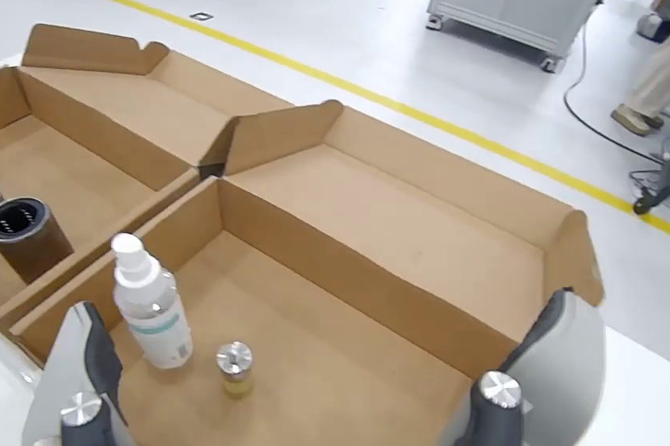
> Find the depth of the black cylinder at x=22, y=231.
[A] 29.8 centimeters
[B] 54.7 centimeters
A
> From the camera, how far is the bottle at x=149, y=310?
[A] 7.3 centimeters
[B] 24.3 centimeters
[C] 13.3 centimeters
B
> Does a 1.5 centimeters opening suffice to grasp the bottle at x=149, y=310 across its width?
[A] No
[B] Yes
A
